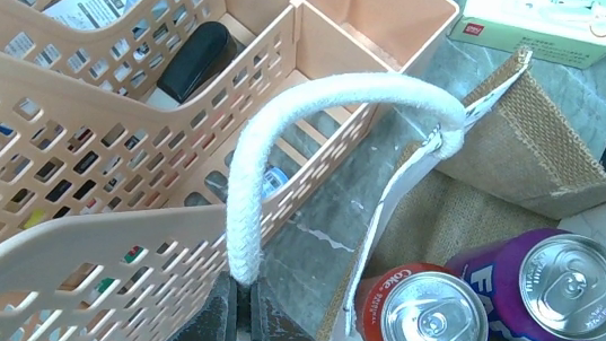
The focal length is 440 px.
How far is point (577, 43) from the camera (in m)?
0.330
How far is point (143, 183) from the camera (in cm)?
30.5
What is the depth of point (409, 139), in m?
0.357
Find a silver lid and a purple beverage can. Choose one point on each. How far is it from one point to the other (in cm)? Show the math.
Silver lid: pixel (567, 271), depth ≈ 22.3 cm
Purple beverage can: pixel (542, 282), depth ≈ 22.3 cm
Offset in the image plane ≈ 1.4 cm
Depth offset = 22.3 - 22.3 = 0.0 cm
Straight-line distance = √(offset in the image plane² + depth offset²) = √(1.4² + 0.0²) = 1.4 cm
